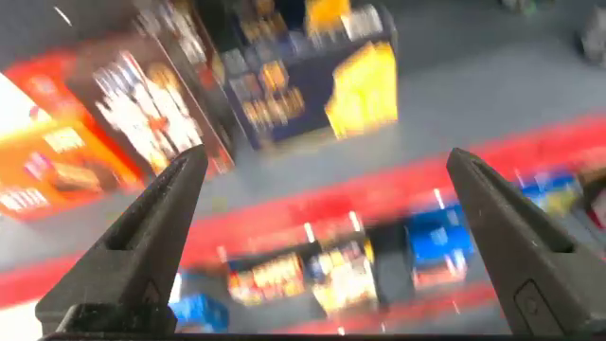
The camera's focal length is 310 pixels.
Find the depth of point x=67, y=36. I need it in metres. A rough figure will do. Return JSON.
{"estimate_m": 0.42}
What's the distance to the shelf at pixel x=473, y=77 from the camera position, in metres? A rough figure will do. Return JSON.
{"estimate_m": 0.36}
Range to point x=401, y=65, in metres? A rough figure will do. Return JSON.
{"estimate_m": 0.40}
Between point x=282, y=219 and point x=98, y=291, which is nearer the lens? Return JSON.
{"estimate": "point x=98, y=291"}
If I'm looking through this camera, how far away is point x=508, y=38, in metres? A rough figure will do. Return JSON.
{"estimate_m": 0.39}
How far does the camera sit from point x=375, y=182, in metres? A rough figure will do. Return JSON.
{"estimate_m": 0.30}
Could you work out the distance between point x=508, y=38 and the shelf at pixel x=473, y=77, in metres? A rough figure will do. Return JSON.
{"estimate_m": 0.09}
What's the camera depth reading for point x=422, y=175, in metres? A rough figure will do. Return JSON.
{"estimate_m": 0.30}
